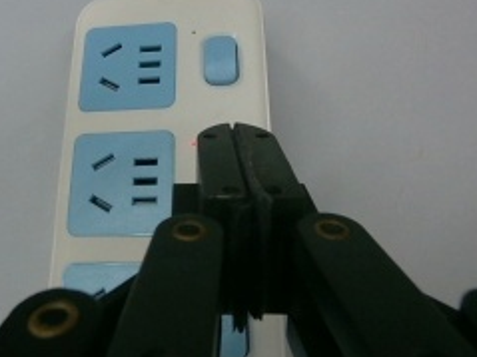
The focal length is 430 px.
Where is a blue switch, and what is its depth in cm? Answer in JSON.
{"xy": [220, 44], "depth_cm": 15.1}
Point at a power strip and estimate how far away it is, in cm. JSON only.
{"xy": [170, 74], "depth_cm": 15.0}
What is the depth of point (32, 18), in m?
0.20
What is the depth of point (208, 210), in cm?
7.8
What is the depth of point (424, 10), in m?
0.18
